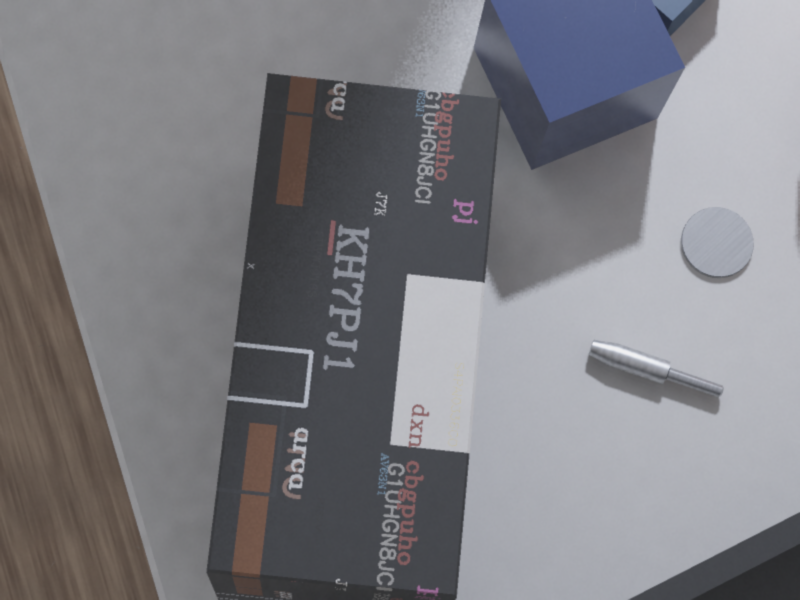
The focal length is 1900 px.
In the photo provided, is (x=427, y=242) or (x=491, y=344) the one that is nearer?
(x=427, y=242)

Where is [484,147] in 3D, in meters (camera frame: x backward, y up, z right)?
(-0.517, 0.041, 0.023)

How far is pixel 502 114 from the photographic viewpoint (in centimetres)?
60.2

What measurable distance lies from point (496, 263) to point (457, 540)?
4.91 inches

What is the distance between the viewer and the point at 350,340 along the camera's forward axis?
0.502 m

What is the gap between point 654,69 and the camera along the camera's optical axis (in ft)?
1.840

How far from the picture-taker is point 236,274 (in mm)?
585

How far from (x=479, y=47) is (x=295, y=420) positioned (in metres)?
0.161

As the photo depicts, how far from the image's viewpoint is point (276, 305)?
503 millimetres

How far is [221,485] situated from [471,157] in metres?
0.111

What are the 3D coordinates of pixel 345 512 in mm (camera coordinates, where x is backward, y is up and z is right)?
(-490, -55, -14)

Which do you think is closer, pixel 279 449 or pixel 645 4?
pixel 279 449

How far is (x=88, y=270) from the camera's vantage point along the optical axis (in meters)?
0.583

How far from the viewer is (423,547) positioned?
1.605ft

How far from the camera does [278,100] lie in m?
0.517

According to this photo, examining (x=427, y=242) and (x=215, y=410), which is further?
(x=215, y=410)

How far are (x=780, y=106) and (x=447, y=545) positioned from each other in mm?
204
